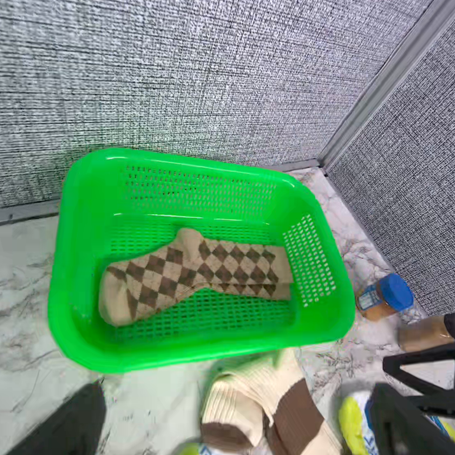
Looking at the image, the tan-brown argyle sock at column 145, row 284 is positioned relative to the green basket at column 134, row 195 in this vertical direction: down.
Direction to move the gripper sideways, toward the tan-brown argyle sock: left.
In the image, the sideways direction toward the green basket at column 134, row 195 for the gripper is left.
